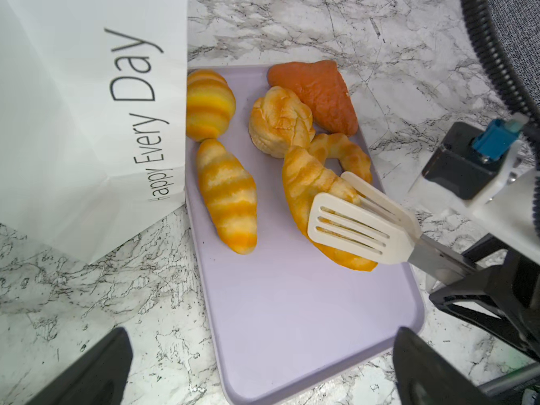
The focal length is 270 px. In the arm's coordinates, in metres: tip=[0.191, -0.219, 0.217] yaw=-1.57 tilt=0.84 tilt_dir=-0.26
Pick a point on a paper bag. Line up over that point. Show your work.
Paper bag: at (29, 88)
Going straight down, the gripper lands at: (200, 306)
Error right in the picture ~ -0.088 m
Error up in the picture ~ 0.084 m
Picture right, in the arm's axes = (cos(yaw), sin(yaw)) = (cos(-1.57), sin(-1.57)) = (0.001, -1.000)
Picture up, in the arm's axes = (-sin(yaw), cos(yaw)) = (1.000, 0.001)
Move = error right * picture right + error up * picture up = -0.088 * (0.001, -1.000) + 0.084 * (1.000, 0.001) = (0.084, 0.088) m
Goal = tip + move = (0.191, -0.219) + (0.084, 0.088) = (0.275, -0.131) m
Distance to move = sqrt(0.084**2 + 0.088**2) = 0.122 m
Lined up before moving (within 0.02 m)? 0.122 >= 0.02, so no
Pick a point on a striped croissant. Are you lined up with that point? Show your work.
Striped croissant: at (227, 196)
Going straight down, the gripper lands at: (200, 306)
Error right in the picture ~ 0.018 m
Error up in the picture ~ 0.106 m
Picture right, in the arm's axes = (cos(yaw), sin(yaw)) = (cos(-1.57), sin(-1.57)) = (0.001, -1.000)
Picture up, in the arm's axes = (-sin(yaw), cos(yaw)) = (1.000, 0.001)
Move = error right * picture right + error up * picture up = 0.018 * (0.001, -1.000) + 0.106 * (1.000, 0.001) = (0.106, -0.018) m
Goal = tip + move = (0.191, -0.219) + (0.106, -0.018) = (0.297, -0.237) m
Distance to move = sqrt(0.106**2 + (-0.018)**2) = 0.108 m
Lined up (within 0.02 m)? 0.108 >= 0.02, so no
